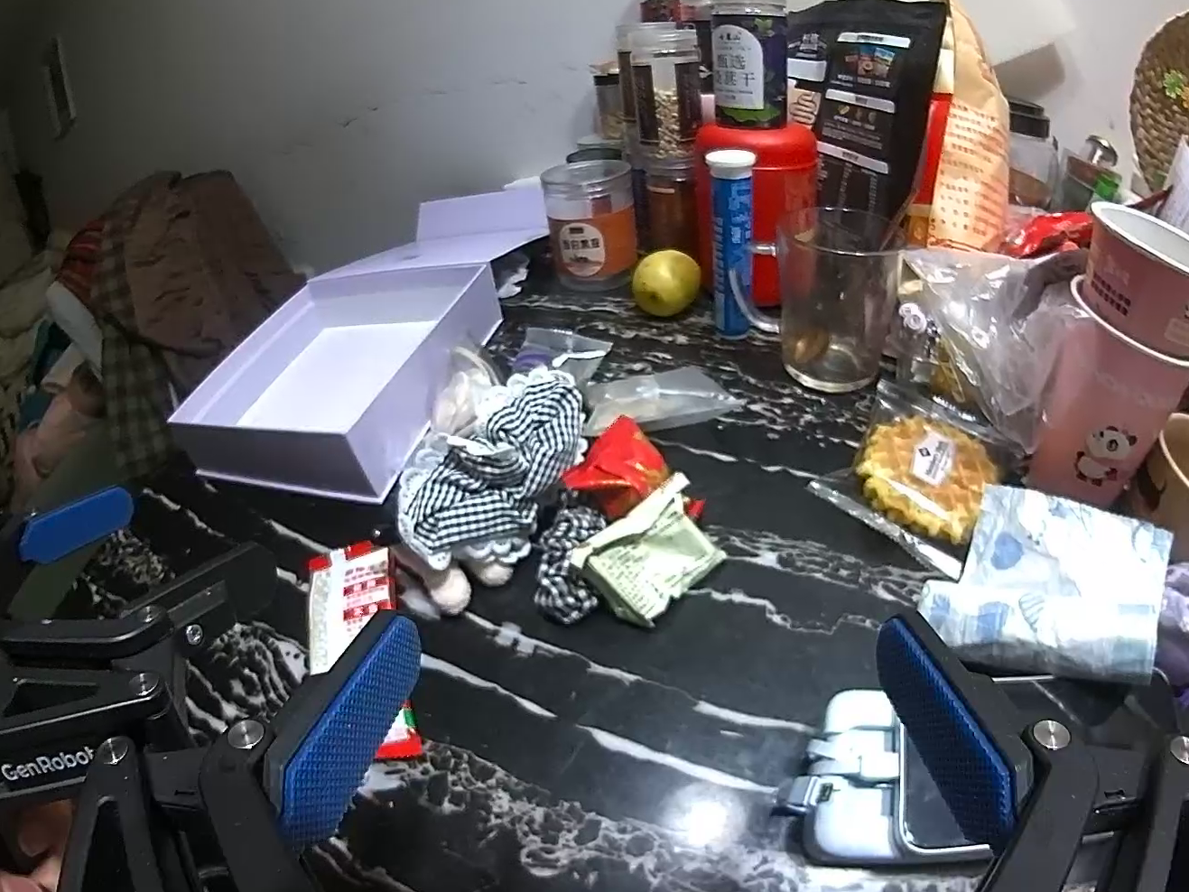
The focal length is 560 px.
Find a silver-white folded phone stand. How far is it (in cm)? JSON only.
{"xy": [850, 782], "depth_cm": 16.5}
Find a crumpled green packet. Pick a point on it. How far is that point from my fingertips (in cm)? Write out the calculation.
Where the fingertips would meet: at (655, 602), depth: about 12.9 cm
Crumpled green packet: at (652, 556), depth: about 25.9 cm
Forward = object depth - fingertip depth = 25.9 - 12.9 = 13.0 cm
Right of the fingertips: about 0.0 cm
Down from the fingertips: about 1.4 cm
Distance = sqrt(forward^2 + right^2 + down^2) = sqrt(13.0^2 + 0.0^2 + 1.4^2) = 13.1 cm
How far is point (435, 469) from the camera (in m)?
0.258
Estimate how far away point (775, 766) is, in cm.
19.9
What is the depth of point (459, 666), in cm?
24.3
